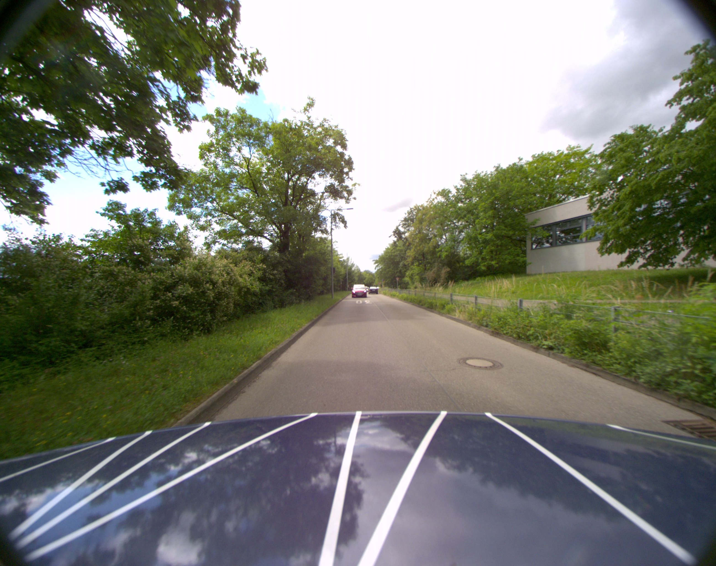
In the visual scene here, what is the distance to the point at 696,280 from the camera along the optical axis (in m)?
12.3

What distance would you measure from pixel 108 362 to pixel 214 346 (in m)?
1.76

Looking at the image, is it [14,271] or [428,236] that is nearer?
[14,271]

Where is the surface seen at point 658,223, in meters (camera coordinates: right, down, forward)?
(14.32, -2.97, 12.06)

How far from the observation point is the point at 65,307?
4.19 metres

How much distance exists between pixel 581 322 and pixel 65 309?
360 inches

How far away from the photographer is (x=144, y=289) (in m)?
6.27

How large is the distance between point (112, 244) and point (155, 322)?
3120 millimetres

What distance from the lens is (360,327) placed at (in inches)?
369

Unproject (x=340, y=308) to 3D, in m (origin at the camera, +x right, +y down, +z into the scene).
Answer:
(-1.29, 1.55, 16.90)

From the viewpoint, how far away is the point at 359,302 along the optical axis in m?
22.6

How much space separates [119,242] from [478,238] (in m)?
32.7

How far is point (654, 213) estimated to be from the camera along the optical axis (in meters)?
12.1

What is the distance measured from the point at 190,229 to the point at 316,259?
7469mm

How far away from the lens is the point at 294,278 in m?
15.8

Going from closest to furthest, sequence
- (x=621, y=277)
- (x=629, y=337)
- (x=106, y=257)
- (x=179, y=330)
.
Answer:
(x=629, y=337) → (x=179, y=330) → (x=106, y=257) → (x=621, y=277)

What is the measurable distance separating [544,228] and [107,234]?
3695 centimetres

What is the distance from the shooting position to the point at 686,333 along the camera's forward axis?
3.05 meters

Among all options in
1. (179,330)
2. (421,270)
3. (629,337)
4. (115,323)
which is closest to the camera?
(629,337)

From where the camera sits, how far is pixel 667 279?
13.6 meters

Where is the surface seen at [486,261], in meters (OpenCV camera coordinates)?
(17.56, -3.35, 34.80)

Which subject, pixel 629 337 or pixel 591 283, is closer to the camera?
pixel 629 337

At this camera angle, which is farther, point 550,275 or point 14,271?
point 550,275
